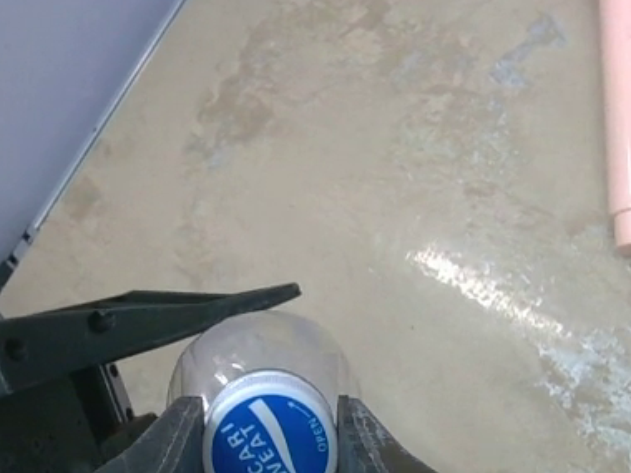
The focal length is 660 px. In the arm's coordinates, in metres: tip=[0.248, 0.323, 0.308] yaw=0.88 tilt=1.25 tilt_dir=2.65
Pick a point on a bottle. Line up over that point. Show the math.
Bottle: pixel (268, 372)
Spot straight below the gripper: (272, 412)
Offset right in the picture: about 0.006 m
Offset up in the picture: about 0.006 m
Picture right, in the arm's axes = (cos(yaw), sin(yaw)) = (cos(0.88), sin(0.88)) = (0.637, 0.771)
Picture up, in the arm's axes = (-sin(yaw), cos(yaw)) = (-0.771, 0.637)
Move = offset right * picture right + offset up * picture up = 0.006 * (0.637, 0.771) + 0.006 * (-0.771, 0.637) = (-0.001, 0.008) m
Goal = tip + move = (0.248, 0.323) + (-0.001, 0.008) = (0.247, 0.331) m
Distance to move = sqrt((-0.001)^2 + 0.008^2) = 0.008 m
Lined up before moving (within 0.02 m)? 0.008 < 0.02, so yes
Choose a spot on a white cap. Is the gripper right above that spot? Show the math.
White cap: pixel (271, 448)
Spot straight below the gripper: (272, 412)
Offset right in the picture: about 0.005 m
Offset up in the picture: about -0.010 m
Picture right, in the arm's axes = (cos(yaw), sin(yaw)) = (cos(0.88), sin(0.88)) = (0.637, 0.771)
Picture up, in the arm's axes = (-sin(yaw), cos(yaw)) = (-0.771, 0.637)
Move = offset right * picture right + offset up * picture up = 0.005 * (0.637, 0.771) + (-0.010) * (-0.771, 0.637) = (0.011, -0.003) m
Goal = tip + move = (0.248, 0.323) + (0.011, -0.003) = (0.259, 0.320) m
Distance to move = sqrt(0.011^2 + (-0.003)^2) = 0.011 m
Lined up (within 0.02 m)? 0.011 < 0.02, so yes
